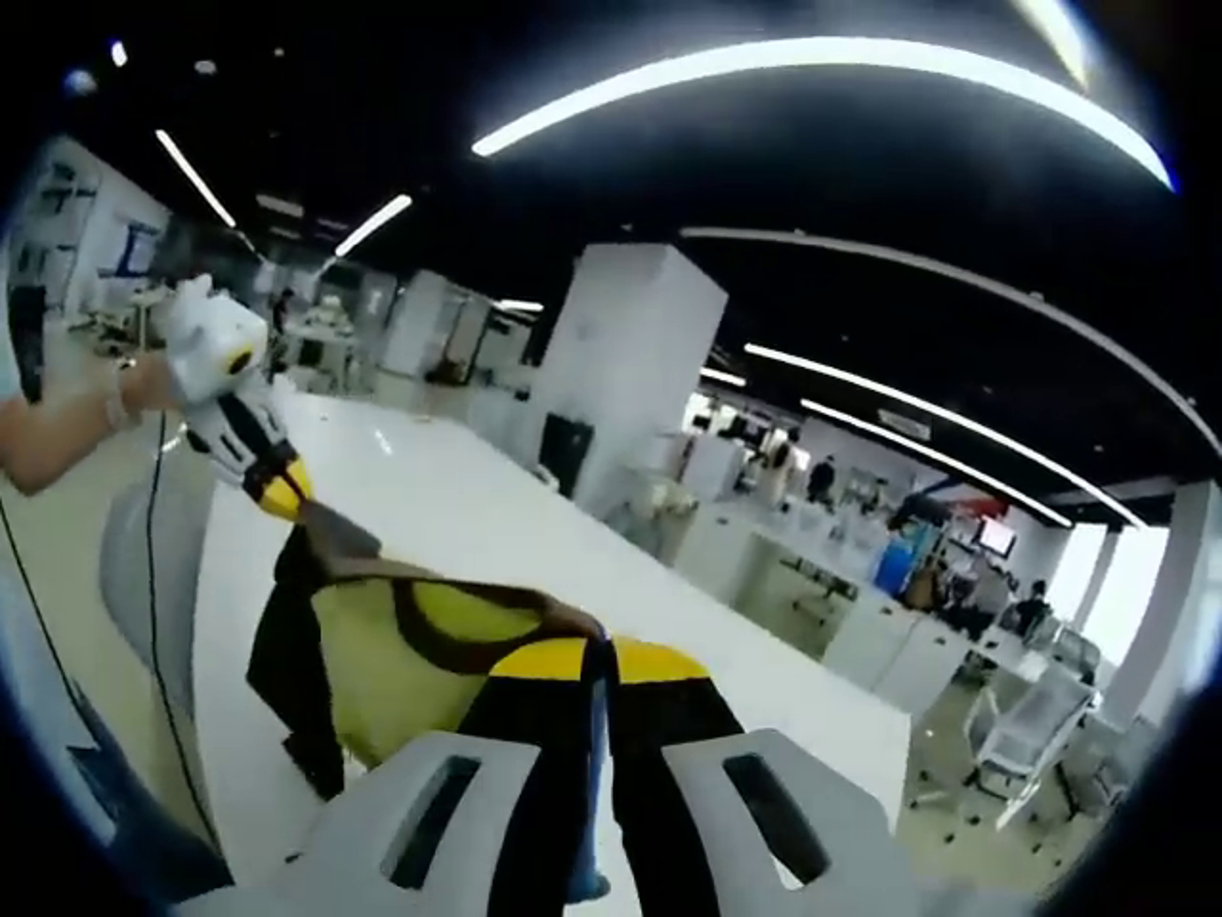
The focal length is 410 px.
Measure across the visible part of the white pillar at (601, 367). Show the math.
Real span ≈ 136.9 cm
Edges: (548, 347), (687, 401)
Span in pixels = √((687 - 548)² + (401 - 347)²) = 149 px
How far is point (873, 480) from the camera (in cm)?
593.4
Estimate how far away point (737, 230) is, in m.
2.601
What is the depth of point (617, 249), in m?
3.322
